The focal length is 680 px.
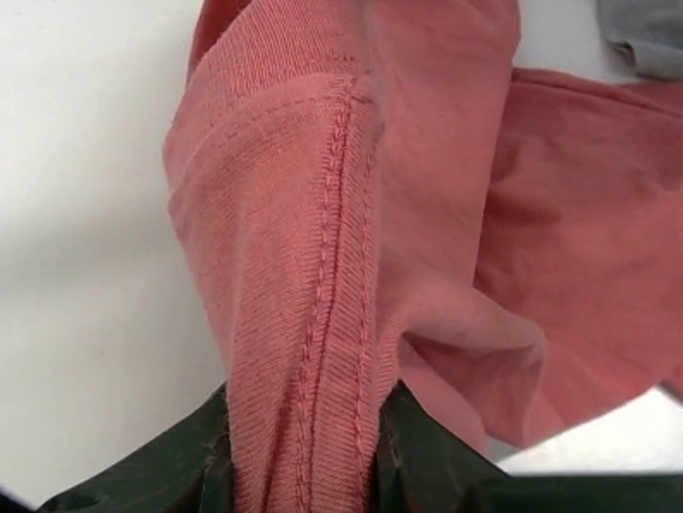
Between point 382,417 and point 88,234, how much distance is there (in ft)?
1.217

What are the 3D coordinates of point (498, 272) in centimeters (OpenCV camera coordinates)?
(9.2, 1.0, 39.7)

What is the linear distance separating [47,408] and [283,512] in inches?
13.53

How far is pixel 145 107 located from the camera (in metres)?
0.471

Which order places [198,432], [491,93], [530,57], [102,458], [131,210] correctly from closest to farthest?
[198,432] → [102,458] → [491,93] → [131,210] → [530,57]

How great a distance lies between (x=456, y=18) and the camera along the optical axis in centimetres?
41.7

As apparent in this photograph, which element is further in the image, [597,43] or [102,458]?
[597,43]

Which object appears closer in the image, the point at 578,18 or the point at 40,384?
the point at 40,384

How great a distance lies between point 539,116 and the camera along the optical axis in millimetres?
447

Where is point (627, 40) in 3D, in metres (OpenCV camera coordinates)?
(0.207, -0.156, 0.489)

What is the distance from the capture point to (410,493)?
0.072 meters

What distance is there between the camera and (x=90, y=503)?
0.070 metres

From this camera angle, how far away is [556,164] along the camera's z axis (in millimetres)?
426

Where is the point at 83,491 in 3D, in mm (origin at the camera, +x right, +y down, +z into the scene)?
(-29, 27, 76)

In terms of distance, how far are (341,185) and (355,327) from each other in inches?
0.92

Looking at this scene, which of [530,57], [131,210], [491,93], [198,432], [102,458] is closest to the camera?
[198,432]

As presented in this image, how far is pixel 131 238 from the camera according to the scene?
432mm

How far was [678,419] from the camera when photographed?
0.393 metres

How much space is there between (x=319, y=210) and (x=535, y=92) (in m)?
0.384

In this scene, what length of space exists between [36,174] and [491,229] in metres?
0.297

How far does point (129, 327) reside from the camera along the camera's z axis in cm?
40.8
